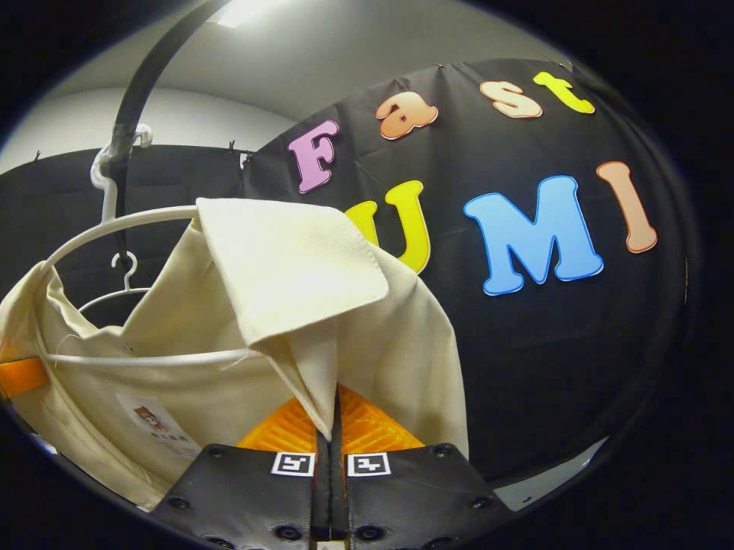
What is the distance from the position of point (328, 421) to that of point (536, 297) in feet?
2.066

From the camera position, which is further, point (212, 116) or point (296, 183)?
point (212, 116)

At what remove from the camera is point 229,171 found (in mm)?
1014

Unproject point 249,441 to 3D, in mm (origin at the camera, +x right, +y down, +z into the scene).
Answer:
(-42, 74, 66)

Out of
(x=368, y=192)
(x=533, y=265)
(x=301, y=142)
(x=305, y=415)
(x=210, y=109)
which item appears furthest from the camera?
(x=210, y=109)

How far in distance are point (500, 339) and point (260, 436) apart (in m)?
0.649

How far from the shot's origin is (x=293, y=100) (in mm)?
1607

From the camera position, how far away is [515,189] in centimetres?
52.8

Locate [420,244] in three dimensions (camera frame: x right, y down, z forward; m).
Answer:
(0.150, -0.095, 0.671)

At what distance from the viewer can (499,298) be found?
0.570 meters

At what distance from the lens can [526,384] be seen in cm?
52.2

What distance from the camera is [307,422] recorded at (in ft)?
0.286

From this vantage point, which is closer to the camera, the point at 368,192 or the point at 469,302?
the point at 469,302

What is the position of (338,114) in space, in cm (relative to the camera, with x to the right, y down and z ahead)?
(-8.5, -73.9, 78.7)

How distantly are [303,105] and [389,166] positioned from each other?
1810 mm

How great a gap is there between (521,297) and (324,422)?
2.028 ft

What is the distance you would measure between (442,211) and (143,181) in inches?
48.43

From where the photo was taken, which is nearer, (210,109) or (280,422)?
(280,422)

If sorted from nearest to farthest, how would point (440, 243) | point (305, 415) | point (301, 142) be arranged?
point (305, 415) < point (440, 243) < point (301, 142)

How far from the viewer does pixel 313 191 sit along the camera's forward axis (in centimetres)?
86.3

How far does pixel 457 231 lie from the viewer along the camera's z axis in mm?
618

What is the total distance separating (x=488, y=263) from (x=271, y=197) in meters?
0.897

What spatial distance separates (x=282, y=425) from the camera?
8.2 cm
